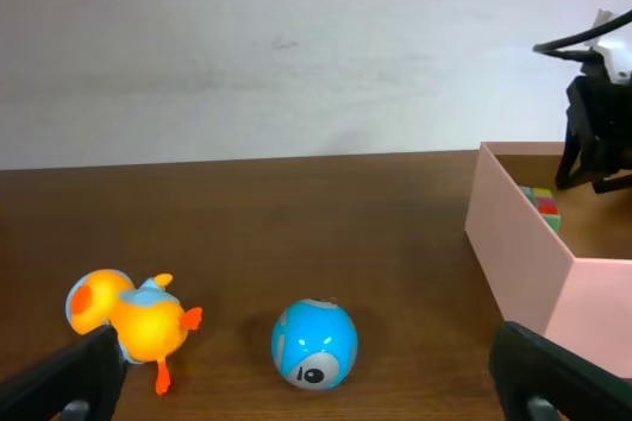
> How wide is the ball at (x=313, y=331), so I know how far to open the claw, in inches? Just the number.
2.2
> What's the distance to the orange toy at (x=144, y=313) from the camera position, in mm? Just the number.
272
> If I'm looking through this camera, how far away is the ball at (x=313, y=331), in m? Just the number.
0.244
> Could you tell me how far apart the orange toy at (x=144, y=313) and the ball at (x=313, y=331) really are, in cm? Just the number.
12.3
